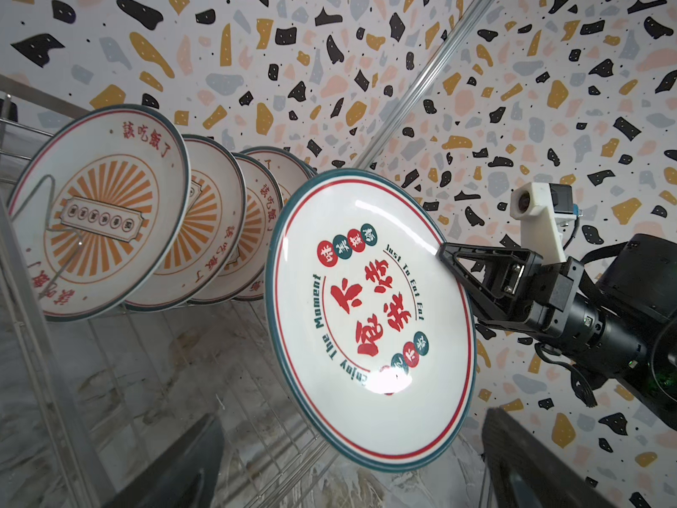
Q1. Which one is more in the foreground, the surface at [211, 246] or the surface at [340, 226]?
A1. surface at [340, 226]

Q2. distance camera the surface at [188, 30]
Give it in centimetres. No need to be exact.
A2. 46

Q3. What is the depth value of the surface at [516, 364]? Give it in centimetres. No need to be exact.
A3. 63

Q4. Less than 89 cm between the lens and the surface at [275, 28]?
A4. Yes

